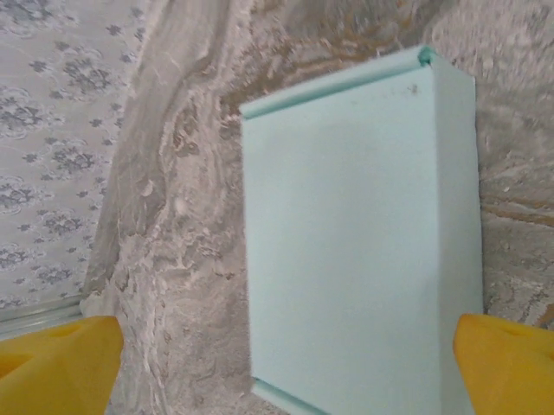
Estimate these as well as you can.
1. depth from camera for the paper box located at (x=359, y=243)
(Unit: millimeters) Roughly is fine. Reply in plain English.
Maybe 131 mm.
2. Please tell me the depth of point (x=317, y=83) as seen from the camera. (Unit: millimeters) Roughly is fine. Reply in plain English.
Estimated at 146 mm.
3. Need to know the nearer one: point (x=331, y=213) or point (x=1, y=191). Reply in plain English.
Pretty sure it's point (x=331, y=213).
4. how far behind point (x=79, y=331), depth-wise, is point (x=55, y=252), in millimeters? Roughly is fine. Reply in plain English.
436 mm behind.
5. Estimate the true distance between point (x=331, y=213) and the paper box located at (x=359, y=243). (Unit: millimeters) Roughly is fine. Reply in plain English.
Around 17 mm.
6. Find the depth of point (x=335, y=204). (Unit: millimeters) Roughly is fine. Reply in plain English.
About 138 mm from the camera.
7. I need the actual distance from point (x=317, y=83) to point (x=55, y=252), not the on-screen one. (Unit: millimeters) Roughly is fine. Reply in plain English.
Best guess: 530 mm.
8. Estimate the true distance between point (x=1, y=191) and point (x=335, y=204). (Unit: millimeters) Roughly is fine. Reply in plain English.
They're about 455 mm apart.
